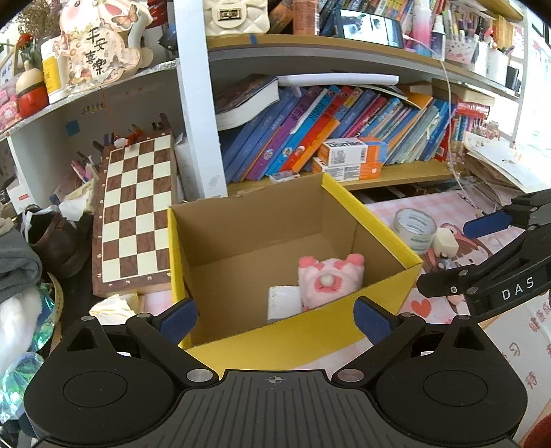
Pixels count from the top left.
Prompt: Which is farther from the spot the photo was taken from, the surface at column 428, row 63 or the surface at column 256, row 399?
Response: the surface at column 428, row 63

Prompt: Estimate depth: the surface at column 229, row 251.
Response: 407 mm

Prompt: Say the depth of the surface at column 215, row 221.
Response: 363 mm

